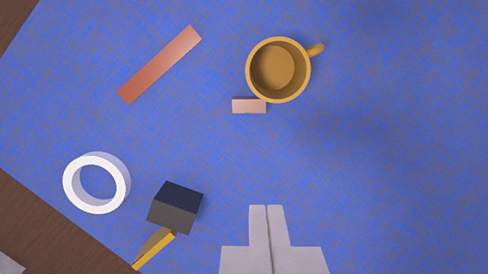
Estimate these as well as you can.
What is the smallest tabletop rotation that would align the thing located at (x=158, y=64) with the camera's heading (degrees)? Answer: 45 deg
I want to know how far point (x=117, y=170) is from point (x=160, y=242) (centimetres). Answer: 13.7 cm
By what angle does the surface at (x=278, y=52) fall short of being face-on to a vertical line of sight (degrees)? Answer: 0 deg
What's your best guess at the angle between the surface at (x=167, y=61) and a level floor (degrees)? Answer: 0 deg
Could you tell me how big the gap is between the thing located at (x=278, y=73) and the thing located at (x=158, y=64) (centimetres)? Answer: 7.7 cm
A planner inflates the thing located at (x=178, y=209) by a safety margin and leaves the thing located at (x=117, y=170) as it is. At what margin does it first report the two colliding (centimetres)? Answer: 5.4 cm
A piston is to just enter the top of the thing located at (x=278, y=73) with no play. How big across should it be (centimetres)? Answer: 7.0 cm
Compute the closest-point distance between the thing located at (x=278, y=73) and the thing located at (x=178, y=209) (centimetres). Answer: 20.4 cm
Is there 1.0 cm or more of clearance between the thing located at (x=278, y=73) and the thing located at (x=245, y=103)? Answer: No
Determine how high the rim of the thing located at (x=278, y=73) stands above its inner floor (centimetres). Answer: 9.6 cm
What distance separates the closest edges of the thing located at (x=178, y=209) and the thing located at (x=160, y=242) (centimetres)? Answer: 0.7 cm
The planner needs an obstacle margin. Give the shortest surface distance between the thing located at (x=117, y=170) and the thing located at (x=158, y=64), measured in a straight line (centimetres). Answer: 9.4 cm
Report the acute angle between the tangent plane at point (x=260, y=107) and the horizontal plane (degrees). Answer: 0 deg
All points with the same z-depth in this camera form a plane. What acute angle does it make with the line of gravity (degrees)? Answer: 75 deg
